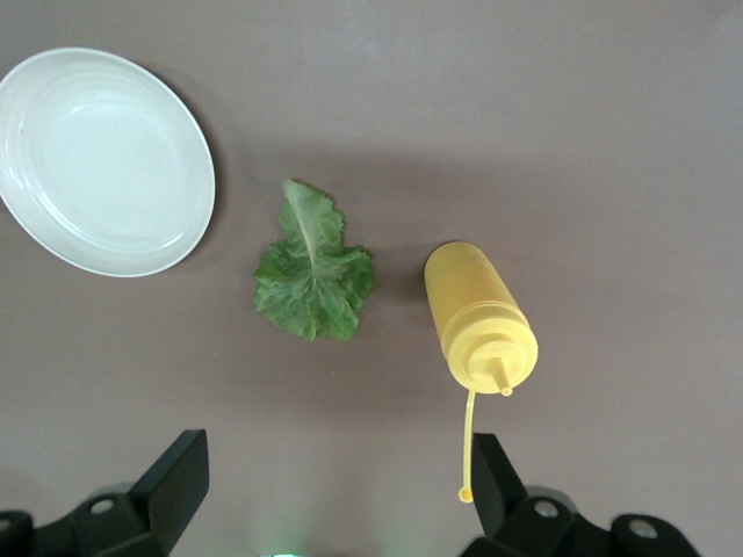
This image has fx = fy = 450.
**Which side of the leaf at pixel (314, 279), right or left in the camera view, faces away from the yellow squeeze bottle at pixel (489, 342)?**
left

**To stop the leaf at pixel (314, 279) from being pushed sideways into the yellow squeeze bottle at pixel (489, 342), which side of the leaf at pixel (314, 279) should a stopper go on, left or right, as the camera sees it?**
right

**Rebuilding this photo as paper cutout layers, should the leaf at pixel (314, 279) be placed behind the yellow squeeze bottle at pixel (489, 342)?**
yes

